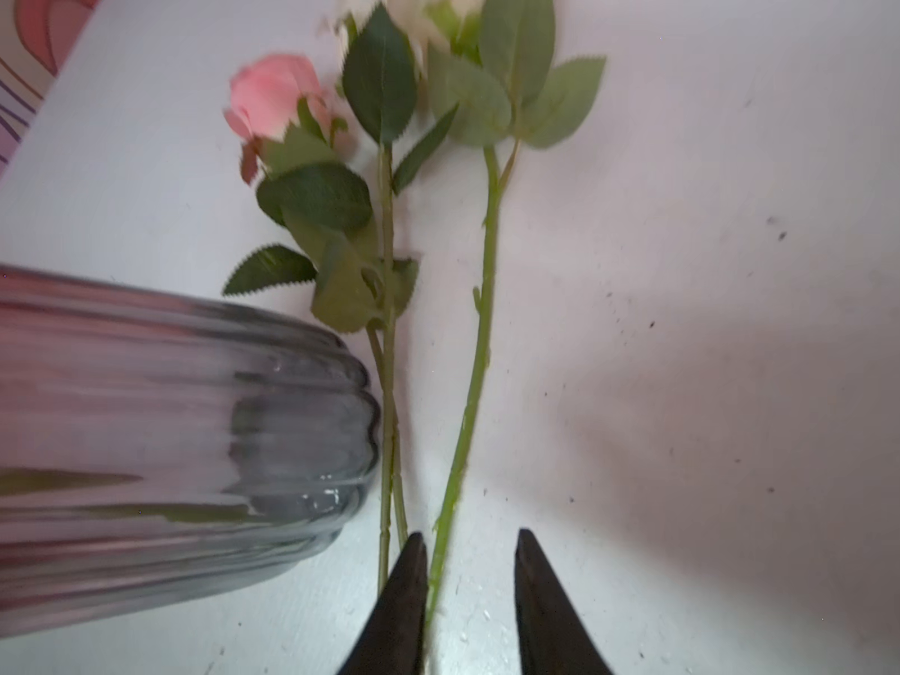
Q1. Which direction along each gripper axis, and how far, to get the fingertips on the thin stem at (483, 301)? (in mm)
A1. 12 mm to the right; 21 mm up; 106 mm forward.

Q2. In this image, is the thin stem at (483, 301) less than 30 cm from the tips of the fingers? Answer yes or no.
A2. Yes.

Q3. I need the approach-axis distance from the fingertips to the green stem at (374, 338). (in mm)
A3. 107 mm.

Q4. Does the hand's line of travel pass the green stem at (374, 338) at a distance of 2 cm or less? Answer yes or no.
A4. No.

